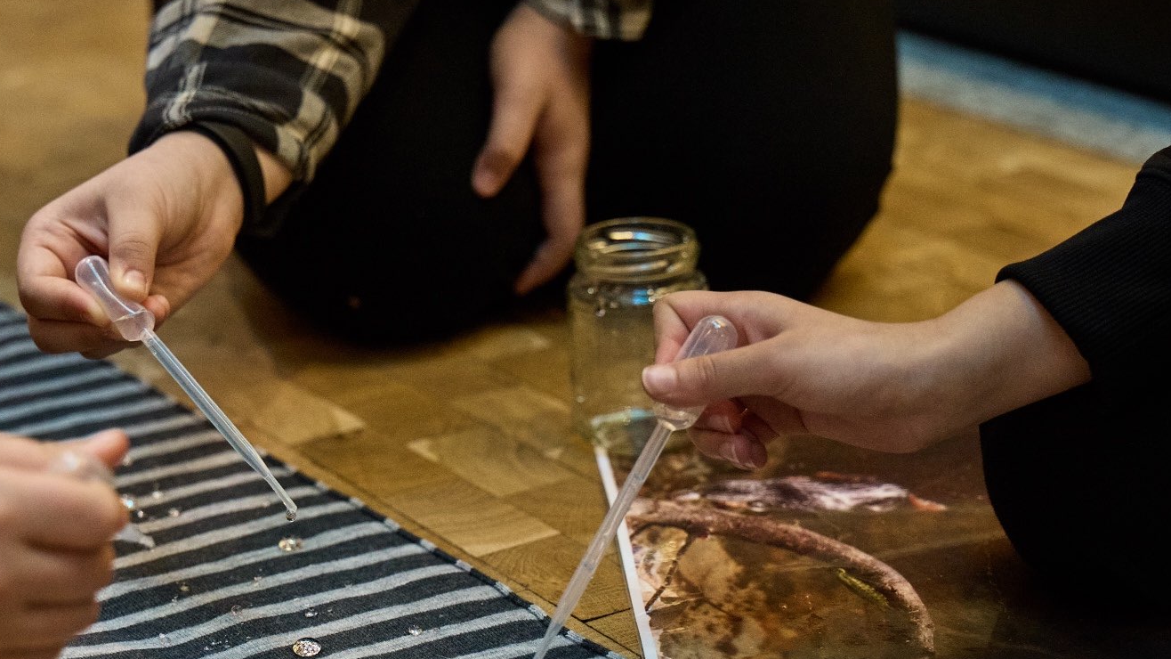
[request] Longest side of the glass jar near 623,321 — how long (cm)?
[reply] 10.5 cm
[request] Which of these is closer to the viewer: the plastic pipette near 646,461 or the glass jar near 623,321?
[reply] the plastic pipette
